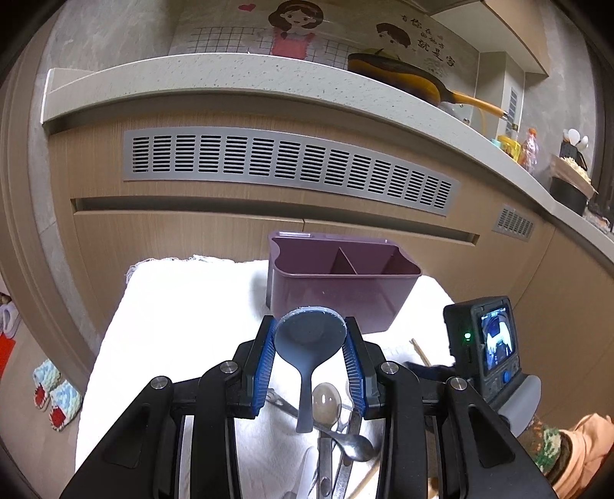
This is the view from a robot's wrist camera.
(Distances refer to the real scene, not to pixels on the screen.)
Straight-line distance, pixel <193, 355> to pixel <299, 235>: 0.193 m.
In camera coordinates, pixel <154, 319> has a depth of 0.249 m.
The distance from the camera to pixel <297, 225> is 0.371 m.
A string stretched from pixel <297, 225> to pixel <154, 319> would measure 0.253 m.
